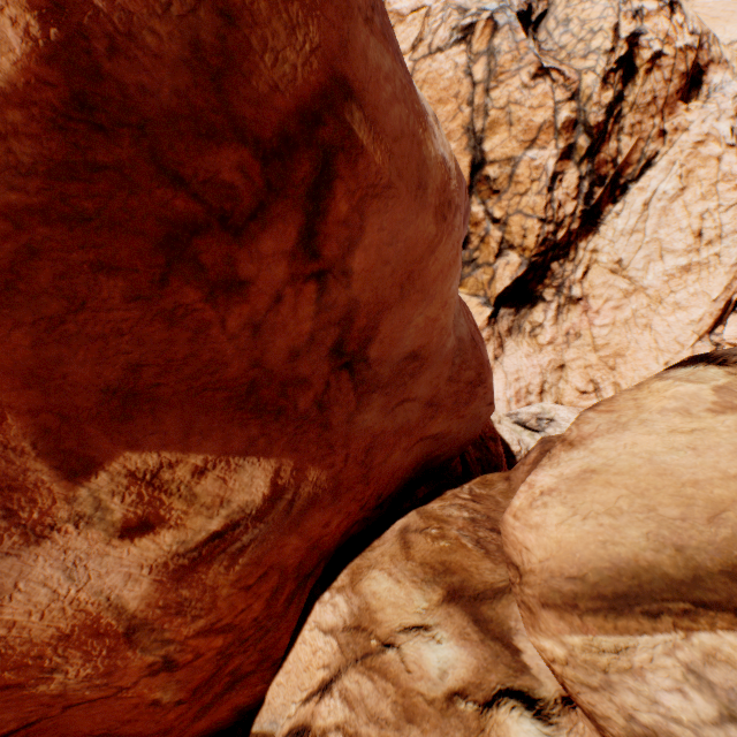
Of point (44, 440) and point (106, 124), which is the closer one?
point (106, 124)

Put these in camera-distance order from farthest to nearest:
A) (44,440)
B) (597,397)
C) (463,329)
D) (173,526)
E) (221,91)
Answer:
(597,397) > (463,329) > (173,526) > (44,440) > (221,91)

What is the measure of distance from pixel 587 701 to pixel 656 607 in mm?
919

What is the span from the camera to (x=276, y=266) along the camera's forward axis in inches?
135

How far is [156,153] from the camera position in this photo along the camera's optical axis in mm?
2451

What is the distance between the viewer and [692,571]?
283 cm

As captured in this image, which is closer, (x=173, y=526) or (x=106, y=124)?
(x=106, y=124)

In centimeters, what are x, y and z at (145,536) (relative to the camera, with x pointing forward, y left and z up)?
(378, 229, -172)

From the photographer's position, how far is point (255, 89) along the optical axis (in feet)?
8.53

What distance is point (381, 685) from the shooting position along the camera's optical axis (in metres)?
4.55

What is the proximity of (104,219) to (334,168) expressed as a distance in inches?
72.2

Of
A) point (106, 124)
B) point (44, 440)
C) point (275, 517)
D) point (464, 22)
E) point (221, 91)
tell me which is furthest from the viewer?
point (464, 22)

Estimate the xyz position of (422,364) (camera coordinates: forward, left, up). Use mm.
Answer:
(6242, -907, 68)

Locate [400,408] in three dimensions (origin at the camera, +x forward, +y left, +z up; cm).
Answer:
(614, -53, -66)

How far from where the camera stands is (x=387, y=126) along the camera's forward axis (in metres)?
3.55

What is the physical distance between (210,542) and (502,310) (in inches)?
925

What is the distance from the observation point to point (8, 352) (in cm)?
266

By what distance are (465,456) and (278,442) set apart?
550 inches

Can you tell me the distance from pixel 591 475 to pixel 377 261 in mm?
3191

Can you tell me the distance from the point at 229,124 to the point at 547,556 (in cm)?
437

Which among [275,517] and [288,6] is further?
[275,517]

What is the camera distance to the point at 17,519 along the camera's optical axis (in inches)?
124

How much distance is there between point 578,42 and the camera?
18.9 meters
